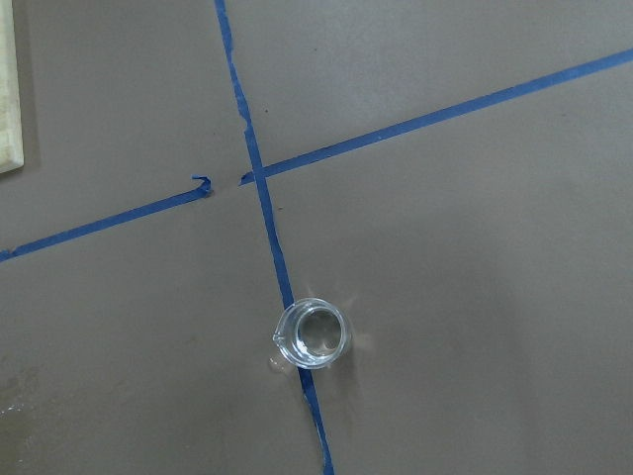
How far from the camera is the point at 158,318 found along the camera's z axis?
41.3 cm

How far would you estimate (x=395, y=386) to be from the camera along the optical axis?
1.200ft

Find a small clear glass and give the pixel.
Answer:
[313,335]

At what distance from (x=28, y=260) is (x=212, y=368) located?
0.721 ft

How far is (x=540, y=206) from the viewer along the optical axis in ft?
1.21

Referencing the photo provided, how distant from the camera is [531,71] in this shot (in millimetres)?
390

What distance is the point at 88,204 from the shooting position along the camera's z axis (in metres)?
0.45

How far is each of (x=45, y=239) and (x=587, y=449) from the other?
503mm

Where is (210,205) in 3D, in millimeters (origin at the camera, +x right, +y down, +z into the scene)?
(-99, -28, 423)

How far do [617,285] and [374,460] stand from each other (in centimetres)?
23.2

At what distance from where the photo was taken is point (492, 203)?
377mm

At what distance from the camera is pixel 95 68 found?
474mm

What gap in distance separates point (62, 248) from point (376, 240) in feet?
0.99

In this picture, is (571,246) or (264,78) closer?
(571,246)

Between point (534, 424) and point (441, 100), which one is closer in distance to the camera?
point (534, 424)

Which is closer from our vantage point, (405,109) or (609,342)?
(609,342)

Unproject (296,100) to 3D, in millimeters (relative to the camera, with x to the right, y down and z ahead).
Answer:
(-20, -126, 426)

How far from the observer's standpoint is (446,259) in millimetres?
376
